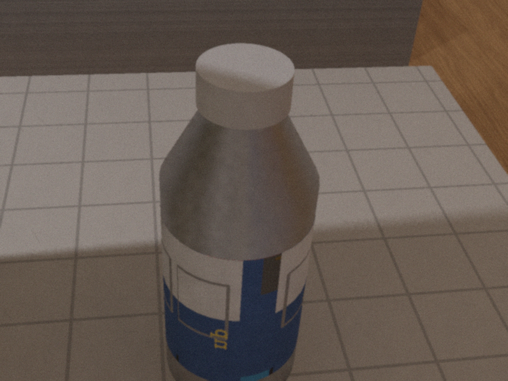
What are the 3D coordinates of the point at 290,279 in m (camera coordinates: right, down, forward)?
(0.013, 0.031, 0.239)

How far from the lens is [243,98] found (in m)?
0.20

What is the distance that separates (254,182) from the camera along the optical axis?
211mm

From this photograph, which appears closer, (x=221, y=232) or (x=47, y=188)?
(x=221, y=232)

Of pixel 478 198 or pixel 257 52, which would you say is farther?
pixel 478 198

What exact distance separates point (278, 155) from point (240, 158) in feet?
0.04

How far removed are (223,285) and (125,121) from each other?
0.22 metres

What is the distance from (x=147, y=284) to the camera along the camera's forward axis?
0.32 metres

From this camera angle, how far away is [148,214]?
360mm

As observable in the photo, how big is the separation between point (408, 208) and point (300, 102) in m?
0.12

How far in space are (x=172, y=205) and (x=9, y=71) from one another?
36.2 centimetres

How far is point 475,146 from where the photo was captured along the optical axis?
42.6cm

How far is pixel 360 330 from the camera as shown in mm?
307

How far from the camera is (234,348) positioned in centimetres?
25.1

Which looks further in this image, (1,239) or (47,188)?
(47,188)

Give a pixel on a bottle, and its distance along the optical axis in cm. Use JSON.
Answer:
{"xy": [236, 222], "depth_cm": 21.3}

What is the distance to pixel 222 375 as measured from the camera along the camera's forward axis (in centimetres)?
26.1

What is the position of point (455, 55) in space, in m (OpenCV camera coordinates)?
(0.613, -0.410, 2.098)
